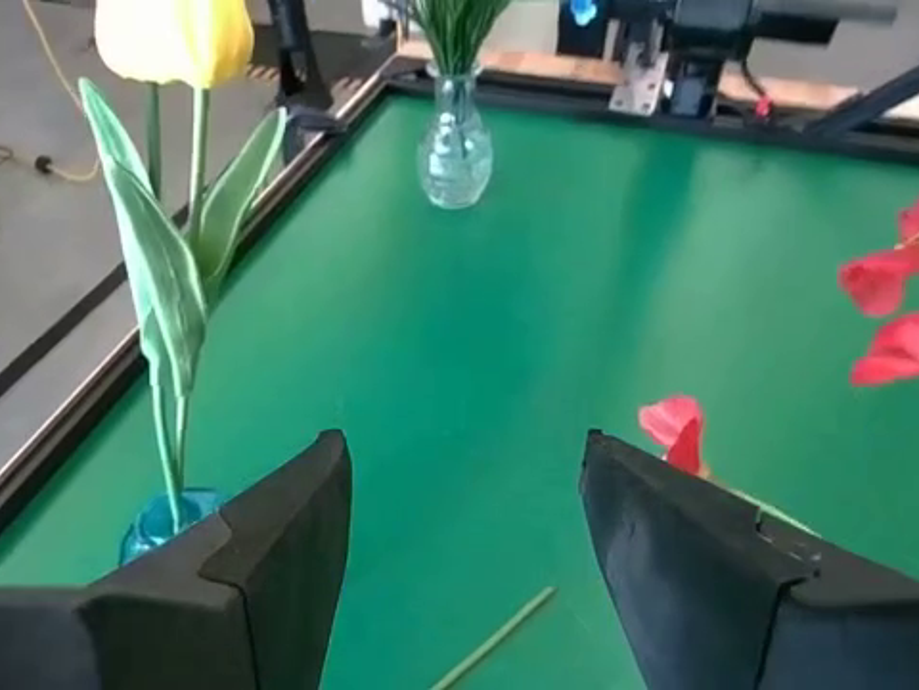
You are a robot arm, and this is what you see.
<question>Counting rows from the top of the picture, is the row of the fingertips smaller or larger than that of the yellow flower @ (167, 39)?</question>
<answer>Larger</answer>
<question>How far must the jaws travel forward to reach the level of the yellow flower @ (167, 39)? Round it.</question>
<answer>12 centimeters</answer>
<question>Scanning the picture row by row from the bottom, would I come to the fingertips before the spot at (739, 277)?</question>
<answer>Yes</answer>
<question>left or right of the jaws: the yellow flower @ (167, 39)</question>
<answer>Left</answer>
